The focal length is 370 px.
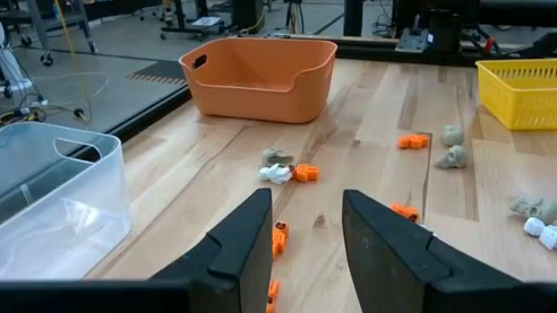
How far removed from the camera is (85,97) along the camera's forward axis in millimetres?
2901

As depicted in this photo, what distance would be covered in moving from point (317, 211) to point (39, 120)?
9.304ft

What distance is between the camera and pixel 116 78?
325.1 cm

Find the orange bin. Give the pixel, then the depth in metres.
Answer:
(257,77), 0.595 metres

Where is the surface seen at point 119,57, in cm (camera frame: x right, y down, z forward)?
(-170.5, -106.8, 385.6)

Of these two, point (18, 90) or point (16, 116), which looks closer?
point (16, 116)

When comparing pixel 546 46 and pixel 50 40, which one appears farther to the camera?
pixel 50 40

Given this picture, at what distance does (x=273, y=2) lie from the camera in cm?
482.2

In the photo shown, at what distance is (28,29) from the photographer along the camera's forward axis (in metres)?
4.248

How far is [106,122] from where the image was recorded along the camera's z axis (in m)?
2.500

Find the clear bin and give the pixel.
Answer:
(11, 193)

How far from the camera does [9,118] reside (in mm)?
2598

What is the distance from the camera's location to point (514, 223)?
12.17 inches

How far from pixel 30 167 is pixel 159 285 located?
0.386 meters

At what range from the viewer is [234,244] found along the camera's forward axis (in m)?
0.071

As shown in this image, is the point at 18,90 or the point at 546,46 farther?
the point at 18,90

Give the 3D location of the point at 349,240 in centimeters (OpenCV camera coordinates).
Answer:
(1.9, 2.2, 9.8)

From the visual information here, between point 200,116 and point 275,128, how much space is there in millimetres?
117

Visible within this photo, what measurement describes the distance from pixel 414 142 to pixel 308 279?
22.2cm
